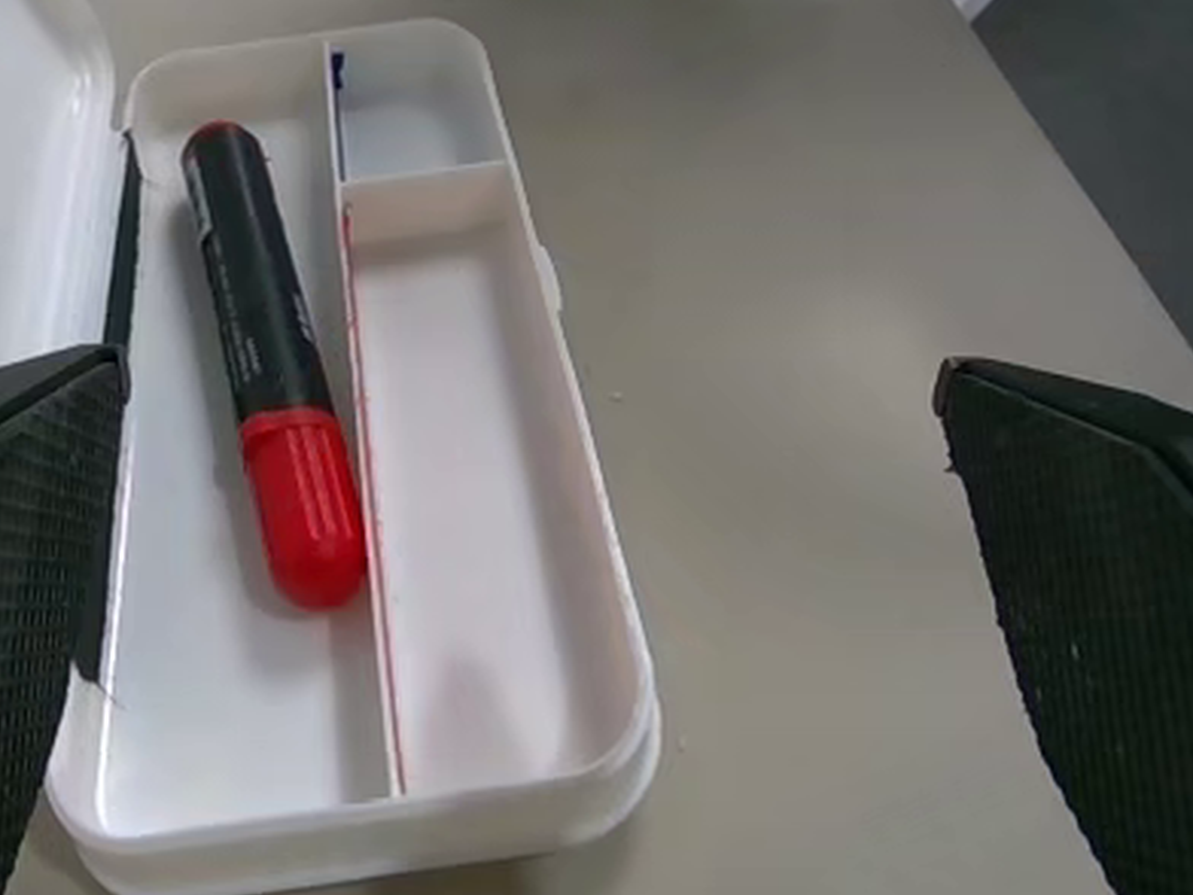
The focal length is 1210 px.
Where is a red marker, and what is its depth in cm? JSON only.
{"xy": [290, 433], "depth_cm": 20.3}
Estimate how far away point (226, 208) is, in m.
0.239
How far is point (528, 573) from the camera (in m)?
0.201
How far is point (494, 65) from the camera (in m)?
0.307
